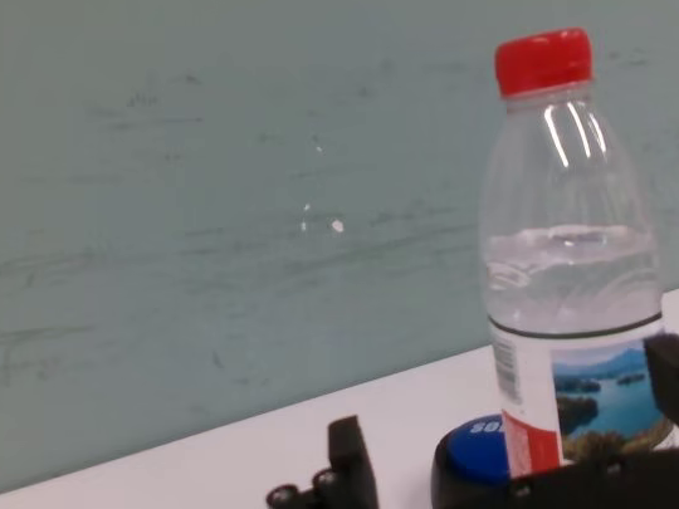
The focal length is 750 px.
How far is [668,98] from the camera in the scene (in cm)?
64.9

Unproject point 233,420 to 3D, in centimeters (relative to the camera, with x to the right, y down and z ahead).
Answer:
(-7.6, 11.8, 53.6)

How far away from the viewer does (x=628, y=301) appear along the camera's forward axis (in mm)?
258

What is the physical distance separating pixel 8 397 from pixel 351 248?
9.76 inches

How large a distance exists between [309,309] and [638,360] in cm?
31.4

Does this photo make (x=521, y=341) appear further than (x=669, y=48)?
No

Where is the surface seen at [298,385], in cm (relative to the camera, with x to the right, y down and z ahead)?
(-3.0, 9.6, 55.2)

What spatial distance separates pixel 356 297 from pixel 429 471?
163 millimetres

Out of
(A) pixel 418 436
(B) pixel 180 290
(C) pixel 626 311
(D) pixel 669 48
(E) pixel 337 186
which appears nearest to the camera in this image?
(C) pixel 626 311

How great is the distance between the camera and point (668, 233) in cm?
67.4

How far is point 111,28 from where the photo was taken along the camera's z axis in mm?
464

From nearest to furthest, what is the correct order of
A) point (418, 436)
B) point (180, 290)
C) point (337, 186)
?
point (418, 436) < point (180, 290) < point (337, 186)

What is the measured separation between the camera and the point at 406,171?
1.840ft

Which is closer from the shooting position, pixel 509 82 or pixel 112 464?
pixel 509 82

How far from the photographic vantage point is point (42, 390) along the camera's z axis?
0.482 metres

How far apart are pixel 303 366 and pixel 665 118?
0.376 meters

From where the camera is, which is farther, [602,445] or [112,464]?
[112,464]

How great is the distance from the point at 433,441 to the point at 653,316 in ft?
0.751

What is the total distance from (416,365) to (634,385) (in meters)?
0.338

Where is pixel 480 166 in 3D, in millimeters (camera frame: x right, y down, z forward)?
(109, -68, 586)

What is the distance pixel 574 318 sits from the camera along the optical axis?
0.847 ft

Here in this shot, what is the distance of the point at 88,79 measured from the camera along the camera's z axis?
464 millimetres

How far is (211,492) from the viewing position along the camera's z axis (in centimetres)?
44.2
